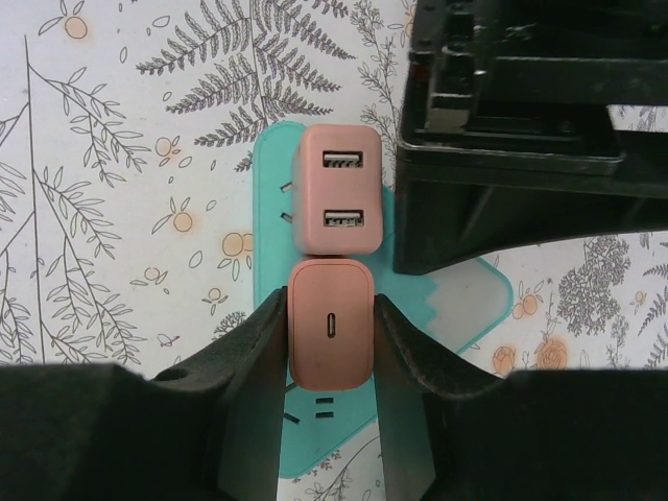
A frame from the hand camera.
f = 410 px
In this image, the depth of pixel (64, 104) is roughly 16.7 cm.
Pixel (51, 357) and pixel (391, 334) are 15.0 cm apart.
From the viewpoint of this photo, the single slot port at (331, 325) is 13.1 cm away.
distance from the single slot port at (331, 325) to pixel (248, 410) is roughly 5.2 cm
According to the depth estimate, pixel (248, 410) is 8.2 cm from the camera.
